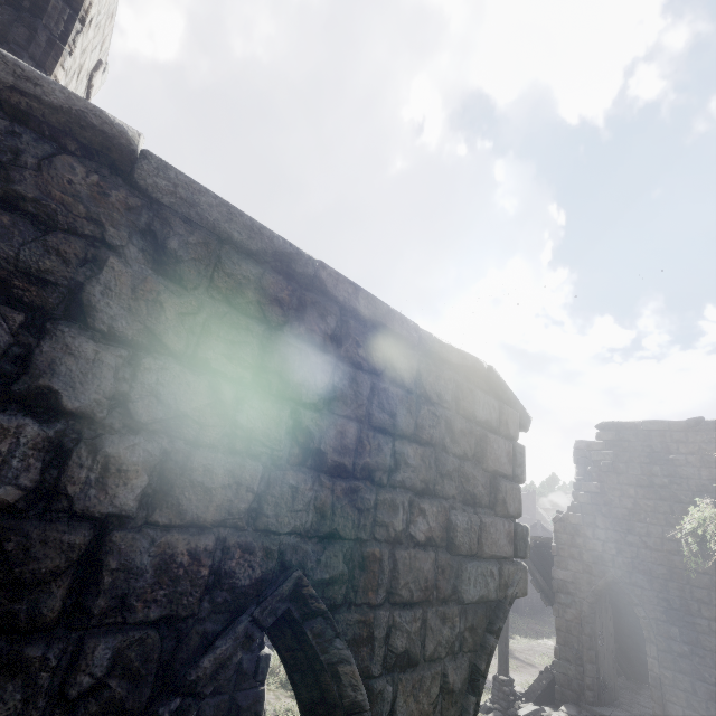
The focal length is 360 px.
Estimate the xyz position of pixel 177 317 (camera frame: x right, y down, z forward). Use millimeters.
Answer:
(-1011, -229, 2004)

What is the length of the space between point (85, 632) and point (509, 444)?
4.01 metres

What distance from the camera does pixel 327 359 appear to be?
2.67 m

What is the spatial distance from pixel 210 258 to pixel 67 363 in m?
0.94

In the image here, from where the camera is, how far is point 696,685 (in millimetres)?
10688

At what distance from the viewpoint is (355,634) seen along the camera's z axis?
244 centimetres

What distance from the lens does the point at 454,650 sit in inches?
121

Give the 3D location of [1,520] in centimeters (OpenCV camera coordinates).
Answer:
(-142, 65, 143)

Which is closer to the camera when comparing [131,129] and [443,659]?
[131,129]

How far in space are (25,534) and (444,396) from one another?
310 centimetres

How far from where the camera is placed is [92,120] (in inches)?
72.6

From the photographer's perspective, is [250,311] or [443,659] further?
[443,659]

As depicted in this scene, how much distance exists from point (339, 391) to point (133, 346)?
1.36 m

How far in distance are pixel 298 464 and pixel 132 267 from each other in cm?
150

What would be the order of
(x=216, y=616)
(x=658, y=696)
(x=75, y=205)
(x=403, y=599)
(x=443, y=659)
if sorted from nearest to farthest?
(x=75, y=205), (x=216, y=616), (x=403, y=599), (x=443, y=659), (x=658, y=696)

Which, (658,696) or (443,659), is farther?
(658,696)

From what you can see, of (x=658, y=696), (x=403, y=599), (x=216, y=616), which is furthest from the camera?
(x=658, y=696)

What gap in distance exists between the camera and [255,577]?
206 centimetres

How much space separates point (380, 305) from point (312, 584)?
6.97ft

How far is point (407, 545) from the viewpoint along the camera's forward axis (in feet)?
9.54

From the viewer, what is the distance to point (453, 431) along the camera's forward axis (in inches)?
141

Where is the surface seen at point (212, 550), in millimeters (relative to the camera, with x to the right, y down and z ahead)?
(-786, 1039, 1928)

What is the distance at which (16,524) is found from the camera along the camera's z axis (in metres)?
1.46
